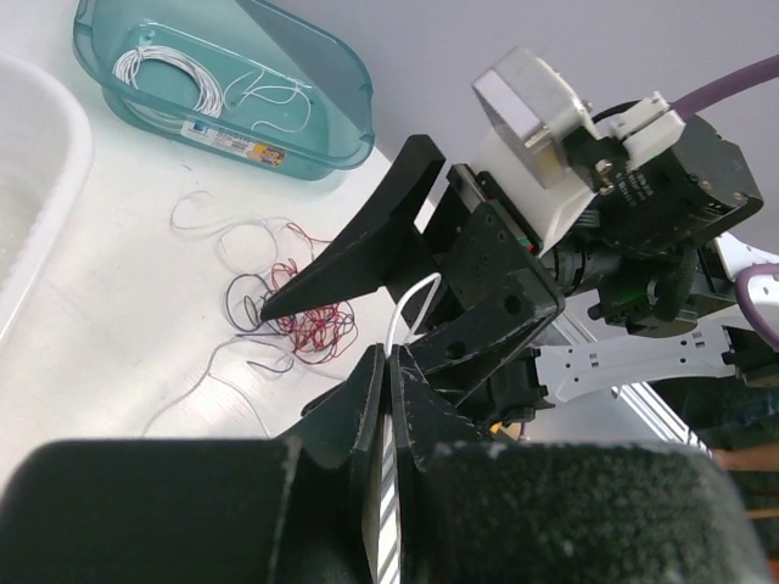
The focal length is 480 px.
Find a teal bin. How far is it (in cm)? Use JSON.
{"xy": [296, 90], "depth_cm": 74.5}
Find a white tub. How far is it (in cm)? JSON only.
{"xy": [46, 146], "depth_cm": 42.3}
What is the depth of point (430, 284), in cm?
26.2
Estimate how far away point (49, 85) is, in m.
0.397
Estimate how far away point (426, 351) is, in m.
0.217
